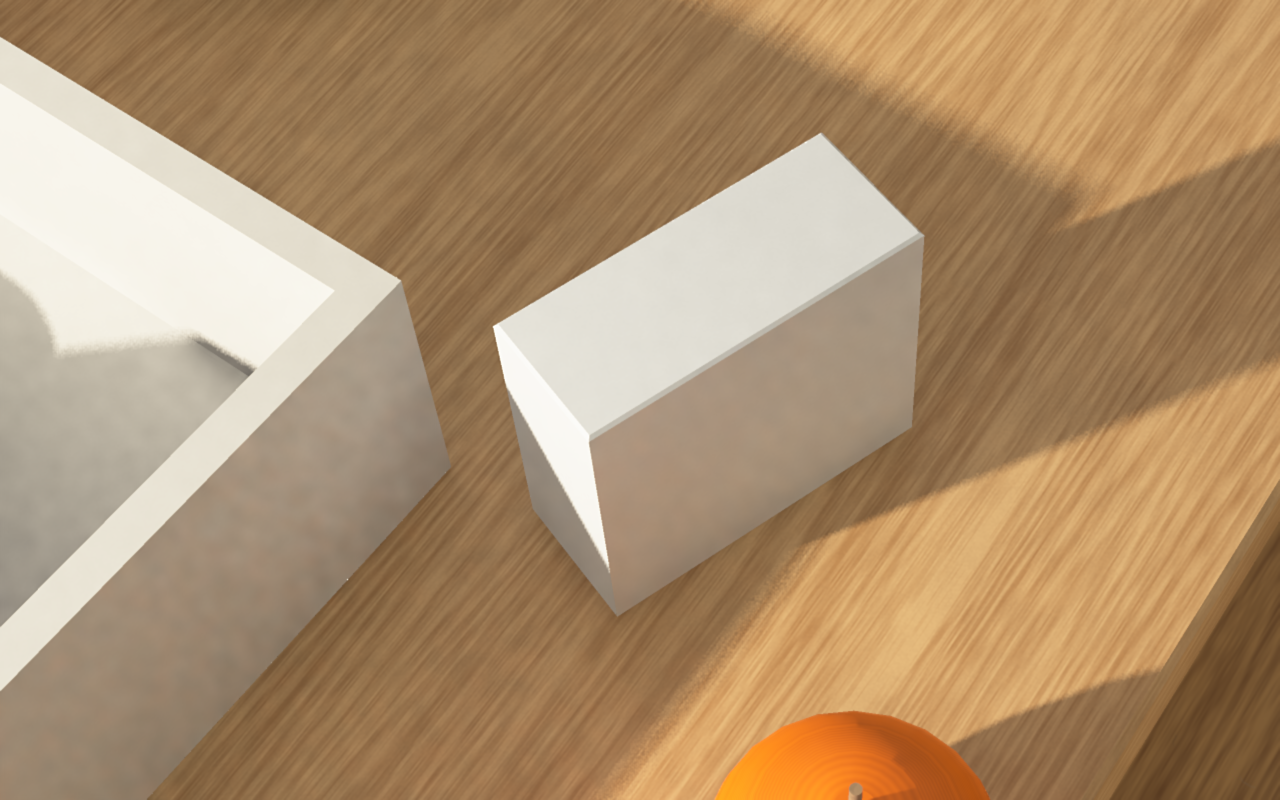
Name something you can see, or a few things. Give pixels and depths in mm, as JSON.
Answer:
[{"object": "box", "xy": [716, 369], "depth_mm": 445}]

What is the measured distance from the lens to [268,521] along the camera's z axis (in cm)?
46.4

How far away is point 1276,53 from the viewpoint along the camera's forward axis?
1.890 ft

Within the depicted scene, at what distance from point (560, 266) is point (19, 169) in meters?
0.135

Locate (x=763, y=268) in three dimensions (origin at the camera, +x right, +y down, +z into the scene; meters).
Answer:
(0.026, -0.027, 0.454)

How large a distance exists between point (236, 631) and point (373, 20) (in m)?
0.203

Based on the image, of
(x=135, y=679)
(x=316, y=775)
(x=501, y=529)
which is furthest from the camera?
(x=501, y=529)

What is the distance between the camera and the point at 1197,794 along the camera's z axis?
133.7 cm

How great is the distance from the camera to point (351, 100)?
58.9 cm

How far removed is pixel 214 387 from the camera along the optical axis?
53.6 cm

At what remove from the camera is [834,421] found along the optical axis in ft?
1.617

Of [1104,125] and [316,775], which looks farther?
[1104,125]

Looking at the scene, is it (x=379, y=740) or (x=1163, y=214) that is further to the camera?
(x=1163, y=214)

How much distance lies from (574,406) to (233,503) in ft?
0.242

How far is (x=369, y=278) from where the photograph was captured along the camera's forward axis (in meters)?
0.461

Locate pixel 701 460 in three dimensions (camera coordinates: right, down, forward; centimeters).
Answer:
(1.3, 1.3, 46.8)

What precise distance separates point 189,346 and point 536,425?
121 mm

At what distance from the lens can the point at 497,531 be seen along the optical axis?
512mm
